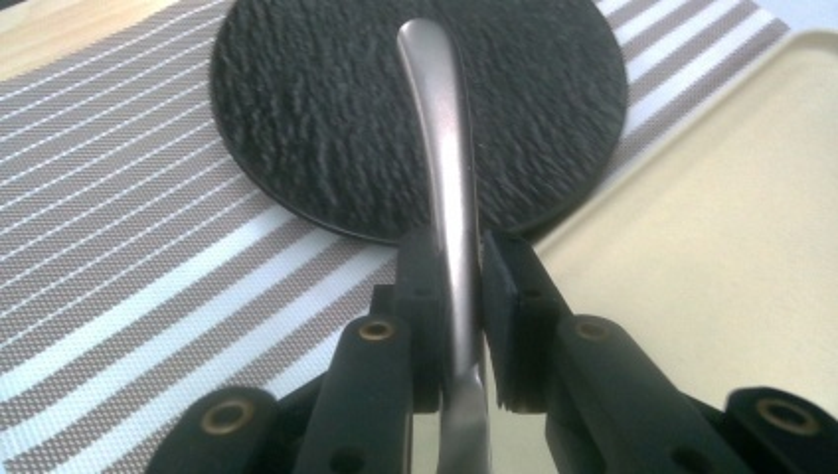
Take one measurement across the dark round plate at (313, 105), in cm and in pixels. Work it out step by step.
Real size ~ 19.2 cm
Edge pixels: (216, 121), (621, 121)
Size in the image = 621 - 216 = 405 px
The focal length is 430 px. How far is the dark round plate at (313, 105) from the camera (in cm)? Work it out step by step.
Depth = focal length * real size / size in the image = 430 * 19.2 / 405 = 20.4 cm
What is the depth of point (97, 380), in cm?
17.1
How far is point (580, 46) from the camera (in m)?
0.231
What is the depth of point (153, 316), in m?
0.182
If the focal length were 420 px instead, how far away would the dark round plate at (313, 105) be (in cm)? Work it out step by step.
Depth = focal length * real size / size in the image = 420 * 19.2 / 405 = 19.9 cm
